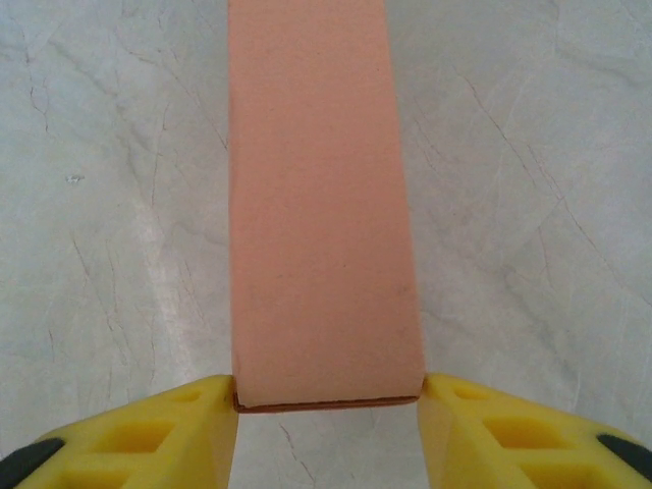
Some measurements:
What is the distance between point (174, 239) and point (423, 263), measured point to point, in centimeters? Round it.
13 cm
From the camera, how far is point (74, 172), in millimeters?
227 mm
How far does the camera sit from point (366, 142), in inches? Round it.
4 in
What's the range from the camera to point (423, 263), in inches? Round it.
7 in
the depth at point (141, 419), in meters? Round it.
0.07 m
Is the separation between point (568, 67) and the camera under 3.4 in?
no
